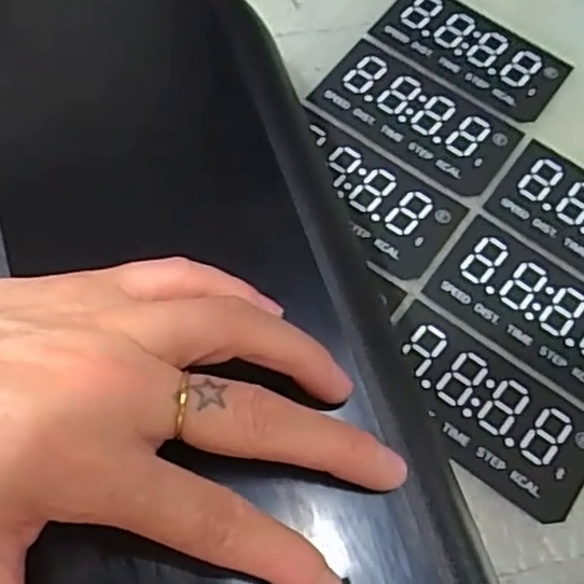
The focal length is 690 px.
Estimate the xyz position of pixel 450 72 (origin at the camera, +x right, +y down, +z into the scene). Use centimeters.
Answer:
(7.7, -10.7, 35.2)

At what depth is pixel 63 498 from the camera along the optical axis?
0.16 metres

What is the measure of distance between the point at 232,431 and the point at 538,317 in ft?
0.55

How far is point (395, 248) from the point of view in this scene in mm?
303

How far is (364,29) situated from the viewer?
35.5 centimetres

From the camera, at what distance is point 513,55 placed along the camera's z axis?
360mm

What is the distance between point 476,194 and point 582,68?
0.10 metres

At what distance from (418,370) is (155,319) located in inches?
5.13

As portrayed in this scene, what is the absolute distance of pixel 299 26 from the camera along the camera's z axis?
35.4cm

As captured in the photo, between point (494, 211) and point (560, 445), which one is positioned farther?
point (494, 211)

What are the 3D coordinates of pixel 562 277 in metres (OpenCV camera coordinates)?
(0.116, -0.006, 0.306)

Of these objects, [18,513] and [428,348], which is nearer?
[18,513]

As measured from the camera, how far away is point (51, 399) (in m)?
0.17

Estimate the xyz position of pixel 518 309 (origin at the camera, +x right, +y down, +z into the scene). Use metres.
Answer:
(0.095, 0.008, 0.297)

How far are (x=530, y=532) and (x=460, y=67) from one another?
222mm

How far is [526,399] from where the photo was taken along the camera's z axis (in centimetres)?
27.9

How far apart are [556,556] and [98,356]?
0.608 ft

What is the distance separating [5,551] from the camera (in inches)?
6.78

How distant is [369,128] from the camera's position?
0.33 meters

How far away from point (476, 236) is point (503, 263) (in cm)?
1.7

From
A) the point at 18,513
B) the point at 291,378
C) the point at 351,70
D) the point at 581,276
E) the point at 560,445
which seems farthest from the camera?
the point at 351,70

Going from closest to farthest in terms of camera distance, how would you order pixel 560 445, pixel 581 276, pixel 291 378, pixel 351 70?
pixel 291 378, pixel 560 445, pixel 581 276, pixel 351 70

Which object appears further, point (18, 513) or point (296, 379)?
point (296, 379)
